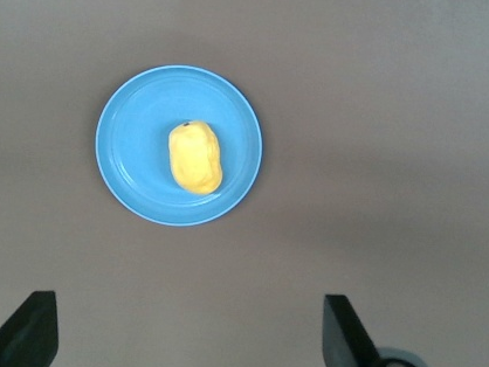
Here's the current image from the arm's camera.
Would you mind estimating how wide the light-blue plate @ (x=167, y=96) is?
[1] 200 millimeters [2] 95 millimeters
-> [1]
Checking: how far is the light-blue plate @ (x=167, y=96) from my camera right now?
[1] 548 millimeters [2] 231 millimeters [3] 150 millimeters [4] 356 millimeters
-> [1]
